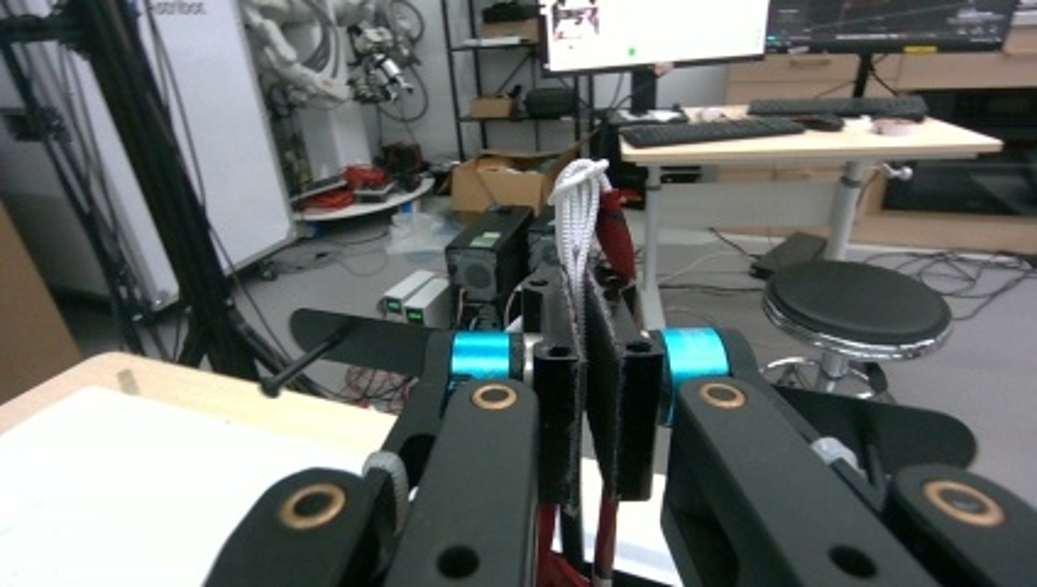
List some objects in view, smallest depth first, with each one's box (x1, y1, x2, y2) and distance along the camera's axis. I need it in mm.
wooden desk: [0, 352, 394, 455], 483 mm
black round stool: [761, 259, 951, 396], 968 mm
wooden desk: [621, 117, 1000, 328], 1145 mm
black keyboard: [621, 117, 805, 149], 1316 mm
black computer mouse: [792, 115, 846, 132], 1317 mm
black keyboard: [748, 95, 927, 122], 1376 mm
computer monitor: [541, 0, 768, 90], 1431 mm
black power supply box: [445, 205, 533, 328], 1544 mm
black power supply box: [528, 205, 560, 271], 1700 mm
whiteboard: [0, 2, 296, 308], 2080 mm
black power supply box: [748, 232, 827, 279], 2175 mm
cardboard box: [450, 142, 582, 213], 2603 mm
cardboard box: [479, 20, 541, 42], 2728 mm
cardboard box: [472, 95, 518, 117], 2901 mm

